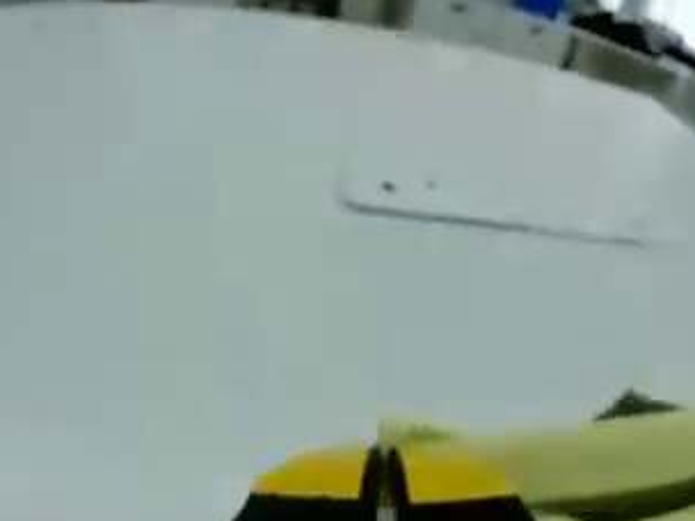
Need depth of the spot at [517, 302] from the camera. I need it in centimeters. 25.6 cm.
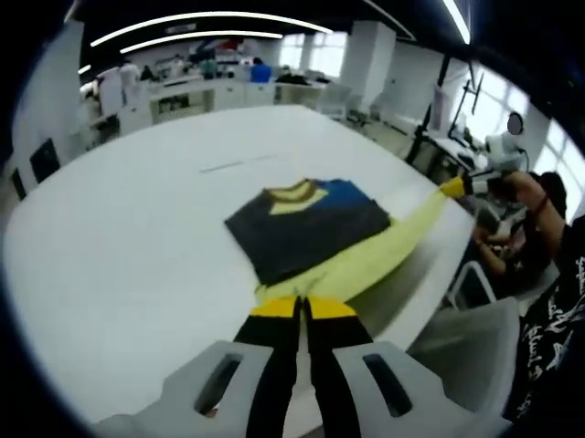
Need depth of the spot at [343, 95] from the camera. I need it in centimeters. 224.3 cm.
